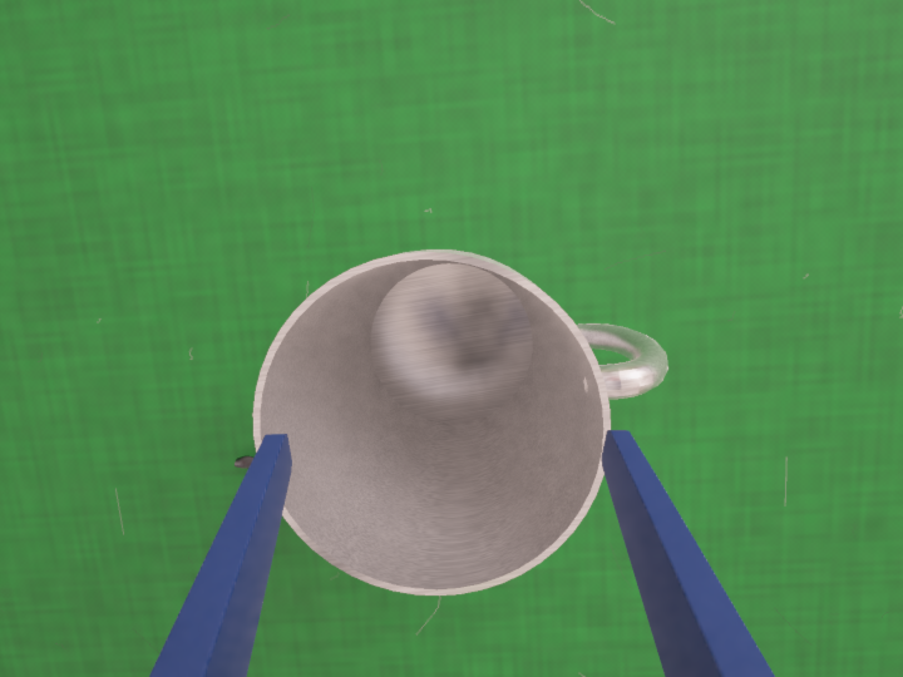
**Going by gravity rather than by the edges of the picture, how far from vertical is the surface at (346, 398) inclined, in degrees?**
4 degrees

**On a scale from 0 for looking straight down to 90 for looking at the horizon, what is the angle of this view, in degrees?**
10 degrees

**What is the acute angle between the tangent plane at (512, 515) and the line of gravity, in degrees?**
1 degree

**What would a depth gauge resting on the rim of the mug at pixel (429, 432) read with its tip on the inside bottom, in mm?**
120 mm

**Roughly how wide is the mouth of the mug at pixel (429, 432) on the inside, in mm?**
88 mm

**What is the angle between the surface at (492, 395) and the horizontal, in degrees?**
0 degrees

